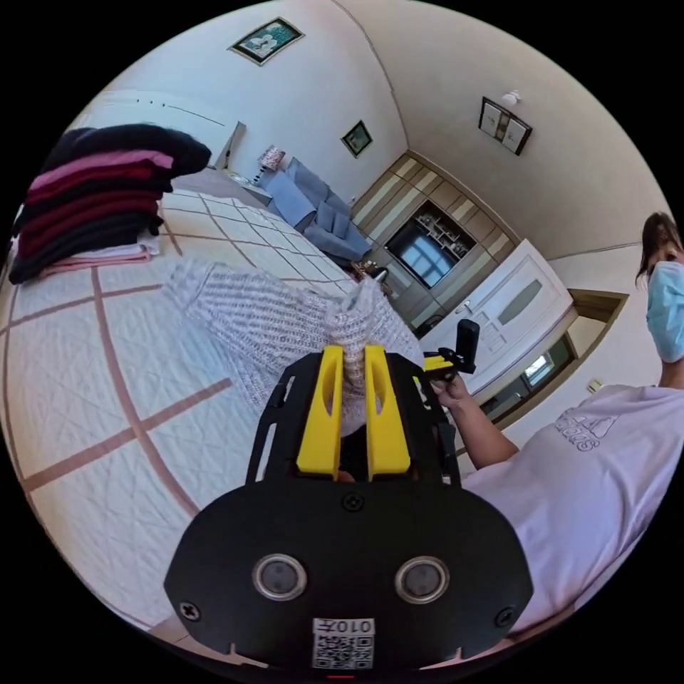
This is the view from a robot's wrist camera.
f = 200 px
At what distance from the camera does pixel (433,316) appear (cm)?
363.7 cm.
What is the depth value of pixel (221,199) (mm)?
It's roughly 698 mm from the lens.
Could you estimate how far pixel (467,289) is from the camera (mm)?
It's roughly 3318 mm from the lens.
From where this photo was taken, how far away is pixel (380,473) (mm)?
The camera is 60 mm from pixel (380,473).
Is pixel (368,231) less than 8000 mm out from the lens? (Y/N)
Y
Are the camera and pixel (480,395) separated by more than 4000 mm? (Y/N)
N
